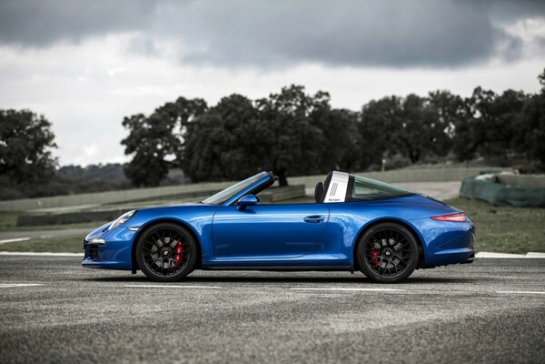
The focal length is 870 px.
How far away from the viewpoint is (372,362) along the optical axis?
16.0ft

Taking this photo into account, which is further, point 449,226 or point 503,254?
point 503,254

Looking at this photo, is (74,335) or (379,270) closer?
(74,335)

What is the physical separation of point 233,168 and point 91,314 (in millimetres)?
68706

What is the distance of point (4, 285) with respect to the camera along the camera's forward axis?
9.35m

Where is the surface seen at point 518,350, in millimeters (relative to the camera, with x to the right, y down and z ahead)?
(1502, 1030, 5324)

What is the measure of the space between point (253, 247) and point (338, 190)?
1.16 m

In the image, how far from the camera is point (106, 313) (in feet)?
22.4

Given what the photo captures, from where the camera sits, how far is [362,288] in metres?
8.66

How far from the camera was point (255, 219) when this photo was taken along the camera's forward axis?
31.2 ft

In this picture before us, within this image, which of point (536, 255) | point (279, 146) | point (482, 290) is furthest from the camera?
point (279, 146)

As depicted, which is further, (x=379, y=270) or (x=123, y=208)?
(x=123, y=208)

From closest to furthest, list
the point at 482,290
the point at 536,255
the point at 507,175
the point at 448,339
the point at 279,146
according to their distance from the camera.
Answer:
the point at 448,339 → the point at 482,290 → the point at 536,255 → the point at 507,175 → the point at 279,146

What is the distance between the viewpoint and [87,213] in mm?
36000

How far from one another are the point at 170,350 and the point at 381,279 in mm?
4476

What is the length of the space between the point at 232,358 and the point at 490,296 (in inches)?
151

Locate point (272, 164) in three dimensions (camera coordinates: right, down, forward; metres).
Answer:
(-0.04, -1.53, 75.38)

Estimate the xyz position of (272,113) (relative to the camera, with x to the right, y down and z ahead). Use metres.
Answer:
(-0.04, -5.97, 75.88)

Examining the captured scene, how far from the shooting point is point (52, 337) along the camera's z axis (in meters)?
5.74

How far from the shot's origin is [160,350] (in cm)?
521

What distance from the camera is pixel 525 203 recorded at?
3084cm

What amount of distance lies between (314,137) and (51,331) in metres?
69.7

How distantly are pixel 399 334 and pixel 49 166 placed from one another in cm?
7572
